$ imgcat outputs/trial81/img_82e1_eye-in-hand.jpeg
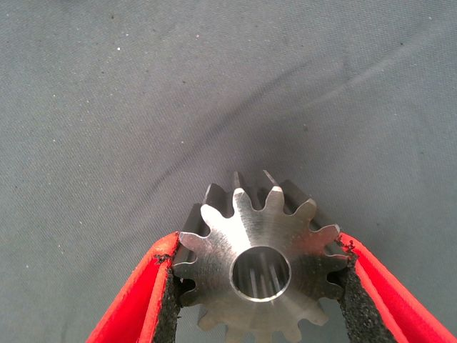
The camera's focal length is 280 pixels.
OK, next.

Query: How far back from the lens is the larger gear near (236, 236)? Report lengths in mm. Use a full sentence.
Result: Along the camera's viewing axis, the larger gear near (236, 236) is 74 mm out.
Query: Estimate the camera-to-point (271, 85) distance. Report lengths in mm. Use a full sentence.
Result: The camera is separated from point (271, 85) by 129 mm.
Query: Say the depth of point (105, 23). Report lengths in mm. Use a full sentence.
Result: The distance from the camera to point (105, 23) is 119 mm.
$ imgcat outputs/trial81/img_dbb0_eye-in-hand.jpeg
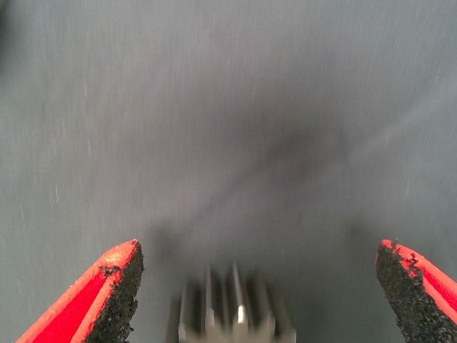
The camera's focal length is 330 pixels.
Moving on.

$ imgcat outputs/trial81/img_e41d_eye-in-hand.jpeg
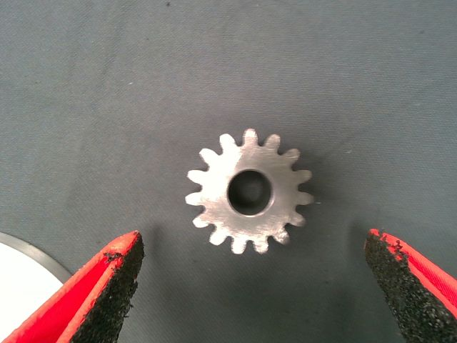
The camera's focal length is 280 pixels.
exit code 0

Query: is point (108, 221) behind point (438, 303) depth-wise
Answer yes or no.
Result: yes
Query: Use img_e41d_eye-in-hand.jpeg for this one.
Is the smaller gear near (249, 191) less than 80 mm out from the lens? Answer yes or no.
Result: no
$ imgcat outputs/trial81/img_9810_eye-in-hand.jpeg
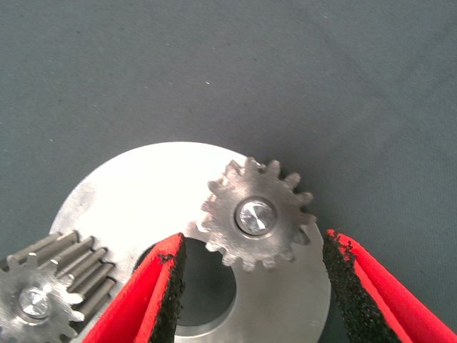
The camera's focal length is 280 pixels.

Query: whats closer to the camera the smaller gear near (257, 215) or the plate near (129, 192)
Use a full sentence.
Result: Of the smaller gear near (257, 215) and the plate near (129, 192), the shallower in depth is the smaller gear.
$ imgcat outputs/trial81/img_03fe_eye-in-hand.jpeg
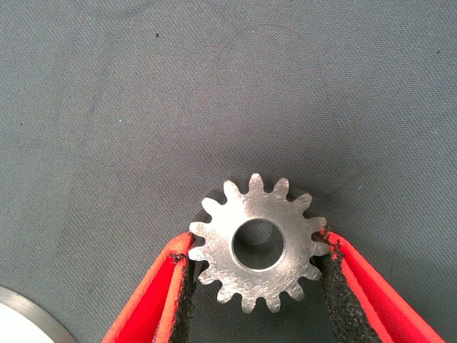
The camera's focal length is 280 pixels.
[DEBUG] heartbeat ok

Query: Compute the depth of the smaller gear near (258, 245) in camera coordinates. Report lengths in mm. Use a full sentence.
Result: The range from the camera to the smaller gear near (258, 245) is 93 mm.
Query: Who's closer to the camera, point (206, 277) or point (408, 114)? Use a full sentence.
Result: Of point (206, 277) and point (408, 114), the lower depth value goes to point (206, 277).
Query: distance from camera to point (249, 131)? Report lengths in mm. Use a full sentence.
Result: Point (249, 131) is at a depth of 106 mm.
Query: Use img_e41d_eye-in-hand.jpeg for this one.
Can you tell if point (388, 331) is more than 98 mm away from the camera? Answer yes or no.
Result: yes
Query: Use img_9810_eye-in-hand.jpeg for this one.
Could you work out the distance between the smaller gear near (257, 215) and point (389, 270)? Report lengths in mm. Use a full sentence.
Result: The estimated distance from point (389, 270) to the smaller gear near (257, 215) is 85 mm.
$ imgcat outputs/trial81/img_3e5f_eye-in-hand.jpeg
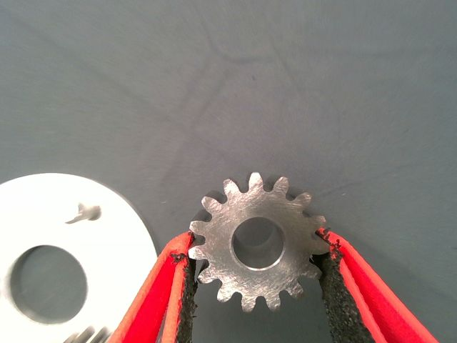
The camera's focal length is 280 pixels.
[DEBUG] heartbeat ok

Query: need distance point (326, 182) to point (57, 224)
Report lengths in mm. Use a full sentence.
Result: The distance separating point (326, 182) and point (57, 224) is roughly 175 mm.
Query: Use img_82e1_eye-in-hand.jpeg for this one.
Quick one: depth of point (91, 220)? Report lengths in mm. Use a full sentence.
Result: The distance between the lens and point (91, 220) is 143 mm.
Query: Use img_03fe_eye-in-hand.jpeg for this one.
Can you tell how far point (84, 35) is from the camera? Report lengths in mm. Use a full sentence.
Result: Seen from the camera, point (84, 35) lies at a depth of 107 mm.
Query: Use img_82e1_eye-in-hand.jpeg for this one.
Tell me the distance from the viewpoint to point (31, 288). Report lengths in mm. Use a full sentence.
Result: Point (31, 288) sits 152 mm from the camera.
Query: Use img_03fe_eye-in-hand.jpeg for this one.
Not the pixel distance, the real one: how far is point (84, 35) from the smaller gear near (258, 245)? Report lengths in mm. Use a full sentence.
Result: The estimated distance from the smaller gear near (258, 245) to point (84, 35) is 104 mm.
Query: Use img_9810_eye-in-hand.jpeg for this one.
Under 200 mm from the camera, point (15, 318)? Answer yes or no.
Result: yes
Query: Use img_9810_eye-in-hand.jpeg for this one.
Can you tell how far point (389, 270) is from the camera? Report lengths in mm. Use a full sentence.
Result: The distance between the lens and point (389, 270) is 132 mm.
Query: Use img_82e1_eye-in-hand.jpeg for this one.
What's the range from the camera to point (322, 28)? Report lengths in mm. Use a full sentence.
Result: Point (322, 28) appears at a camera distance of 124 mm.
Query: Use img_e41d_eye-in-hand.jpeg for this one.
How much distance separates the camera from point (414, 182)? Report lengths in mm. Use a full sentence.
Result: Point (414, 182) appears at a camera distance of 120 mm.
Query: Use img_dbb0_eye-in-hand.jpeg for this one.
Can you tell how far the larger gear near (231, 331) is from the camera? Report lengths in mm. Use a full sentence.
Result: The z-distance from the camera to the larger gear near (231, 331) is 102 mm.
